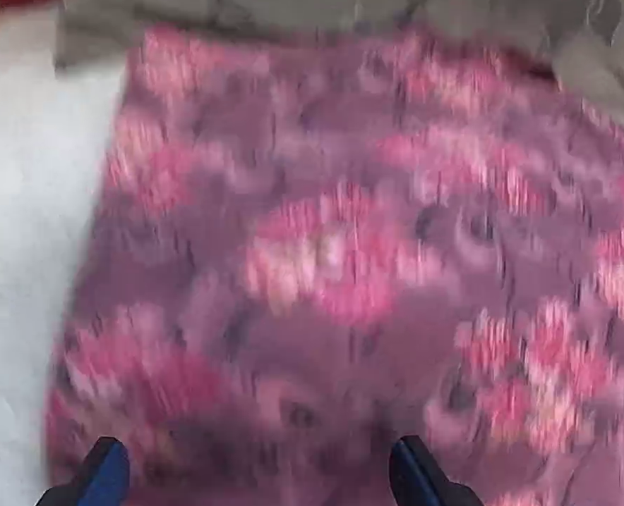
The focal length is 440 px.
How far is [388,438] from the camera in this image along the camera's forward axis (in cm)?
12.2

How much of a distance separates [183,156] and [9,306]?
99 millimetres

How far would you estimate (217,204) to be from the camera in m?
0.17

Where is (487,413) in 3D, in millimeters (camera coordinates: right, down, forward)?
(60, 50, 129)

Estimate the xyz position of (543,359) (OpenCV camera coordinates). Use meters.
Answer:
(0.086, 0.035, 0.139)

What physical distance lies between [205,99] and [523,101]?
18.1cm

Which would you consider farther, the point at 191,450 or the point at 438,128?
the point at 438,128

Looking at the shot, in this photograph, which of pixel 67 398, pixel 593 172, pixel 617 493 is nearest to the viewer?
pixel 67 398

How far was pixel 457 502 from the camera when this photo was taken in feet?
0.26

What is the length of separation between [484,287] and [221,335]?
3.68 inches

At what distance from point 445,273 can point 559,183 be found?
9.8 centimetres

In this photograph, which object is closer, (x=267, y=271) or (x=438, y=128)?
(x=267, y=271)

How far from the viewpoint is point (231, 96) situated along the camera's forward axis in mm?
201

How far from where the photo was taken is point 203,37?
0.26 m

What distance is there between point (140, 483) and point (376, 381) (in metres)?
0.08

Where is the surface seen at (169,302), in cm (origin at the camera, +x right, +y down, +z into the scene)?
(-4.6, 1.5, 13.4)

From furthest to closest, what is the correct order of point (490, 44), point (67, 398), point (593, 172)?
point (490, 44), point (593, 172), point (67, 398)

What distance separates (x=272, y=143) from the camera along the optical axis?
191 millimetres

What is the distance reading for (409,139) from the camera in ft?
0.64

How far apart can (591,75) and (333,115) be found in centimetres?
25.5

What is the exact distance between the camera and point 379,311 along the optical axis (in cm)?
13.7

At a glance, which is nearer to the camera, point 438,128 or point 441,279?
point 441,279

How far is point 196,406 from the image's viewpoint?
0.11 meters
